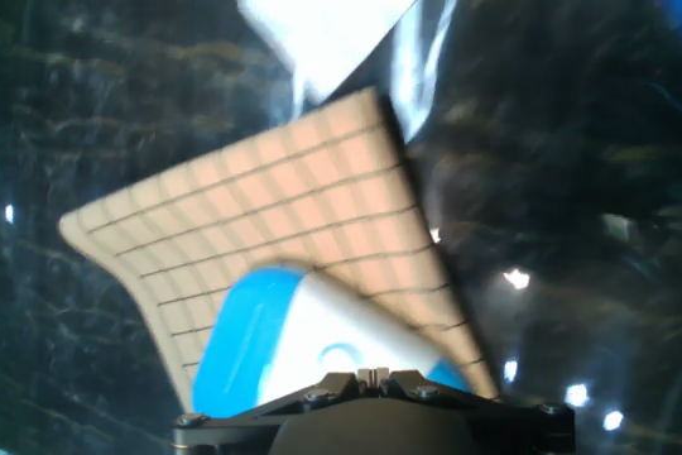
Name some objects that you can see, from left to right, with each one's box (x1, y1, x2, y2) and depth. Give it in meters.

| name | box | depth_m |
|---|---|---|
| beige checkered cloth | [59, 91, 496, 410] | 0.320 |
| blue and white package | [193, 267, 470, 418] | 0.331 |
| white paper | [239, 0, 416, 102] | 0.314 |

